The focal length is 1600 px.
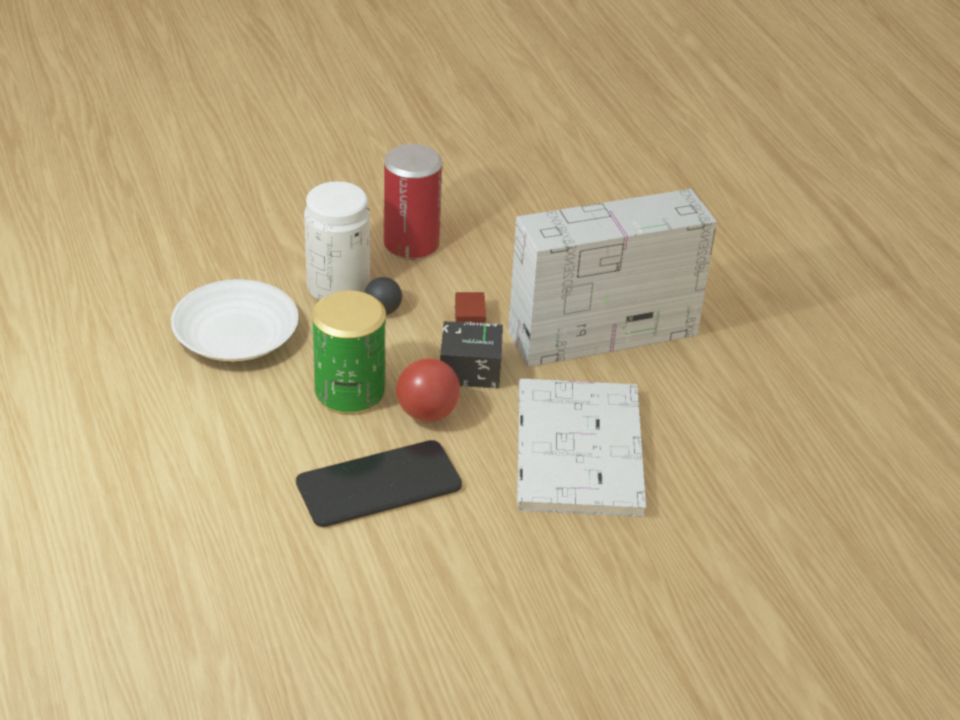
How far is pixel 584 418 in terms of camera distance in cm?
165.0

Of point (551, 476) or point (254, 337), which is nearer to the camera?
point (551, 476)

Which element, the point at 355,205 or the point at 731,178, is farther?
the point at 731,178

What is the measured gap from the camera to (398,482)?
157.4 cm

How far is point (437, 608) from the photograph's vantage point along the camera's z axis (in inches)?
57.63

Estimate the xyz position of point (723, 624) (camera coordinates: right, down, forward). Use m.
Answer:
(0.223, 0.242, 1.464)

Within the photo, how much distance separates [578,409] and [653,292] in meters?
0.160

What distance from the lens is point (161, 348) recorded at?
172.5 cm

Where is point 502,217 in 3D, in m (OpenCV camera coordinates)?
(0.027, -0.173, 1.939)

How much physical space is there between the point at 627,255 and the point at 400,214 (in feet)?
0.963

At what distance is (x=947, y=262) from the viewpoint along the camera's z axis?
6.262ft

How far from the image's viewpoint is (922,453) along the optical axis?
165.1 cm

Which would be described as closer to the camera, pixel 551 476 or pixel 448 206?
pixel 551 476

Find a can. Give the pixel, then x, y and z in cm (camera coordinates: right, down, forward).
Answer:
(349, 351), at (-13.0, -0.9, 160.0)

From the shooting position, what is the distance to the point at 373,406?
166.2 cm

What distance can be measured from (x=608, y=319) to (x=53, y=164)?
744 mm

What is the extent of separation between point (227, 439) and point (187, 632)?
252 millimetres

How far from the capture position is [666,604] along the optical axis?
148.0cm
